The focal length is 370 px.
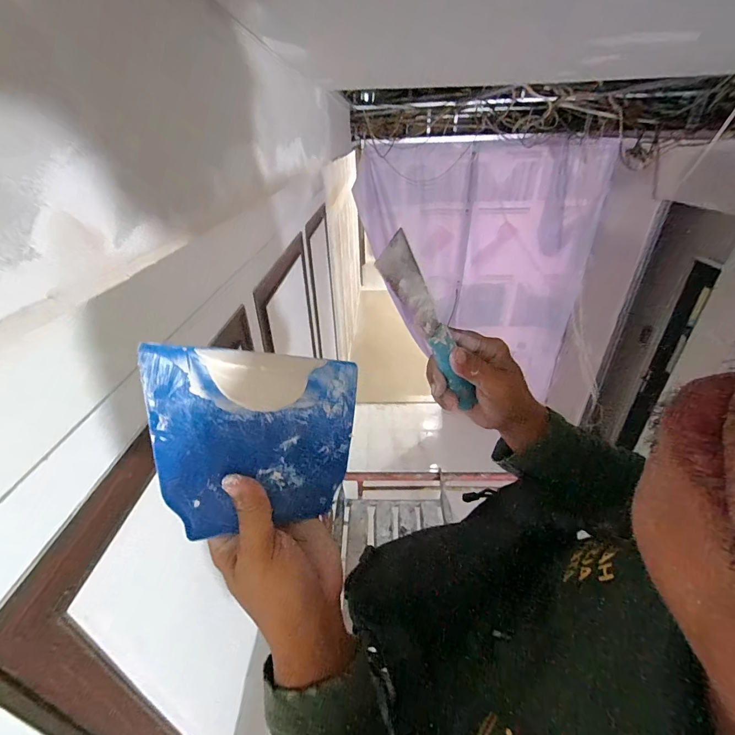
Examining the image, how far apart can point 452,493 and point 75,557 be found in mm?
1465

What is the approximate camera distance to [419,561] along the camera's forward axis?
1.219 ft

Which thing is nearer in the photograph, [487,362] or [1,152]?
[1,152]

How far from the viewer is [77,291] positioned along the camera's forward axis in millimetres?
211

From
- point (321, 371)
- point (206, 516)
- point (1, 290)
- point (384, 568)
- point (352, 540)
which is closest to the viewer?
point (1, 290)

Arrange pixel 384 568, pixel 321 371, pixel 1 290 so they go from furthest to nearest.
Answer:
pixel 384 568 > pixel 321 371 > pixel 1 290

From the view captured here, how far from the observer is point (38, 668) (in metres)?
0.489

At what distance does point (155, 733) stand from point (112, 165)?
1013mm

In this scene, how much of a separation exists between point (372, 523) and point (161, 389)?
143.5 cm

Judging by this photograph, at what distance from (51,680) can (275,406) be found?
58.9 centimetres

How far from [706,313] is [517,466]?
2139 millimetres

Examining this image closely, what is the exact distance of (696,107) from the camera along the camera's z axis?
1.822m

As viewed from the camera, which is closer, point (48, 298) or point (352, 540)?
point (48, 298)

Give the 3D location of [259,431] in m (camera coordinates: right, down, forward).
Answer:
(-0.081, 0.048, 0.273)

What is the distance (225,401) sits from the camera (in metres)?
0.262

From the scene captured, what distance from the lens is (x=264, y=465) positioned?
0.273 m

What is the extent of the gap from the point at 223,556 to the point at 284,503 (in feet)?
0.173

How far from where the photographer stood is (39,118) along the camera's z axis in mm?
187

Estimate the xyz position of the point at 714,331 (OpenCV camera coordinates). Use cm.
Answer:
(176.7, -18.1, 186.5)

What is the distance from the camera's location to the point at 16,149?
6.96 inches

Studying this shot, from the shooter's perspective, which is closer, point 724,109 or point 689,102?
point 724,109

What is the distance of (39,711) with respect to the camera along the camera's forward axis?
490mm

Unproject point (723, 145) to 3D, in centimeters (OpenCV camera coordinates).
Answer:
(167.1, -104.3, 172.0)
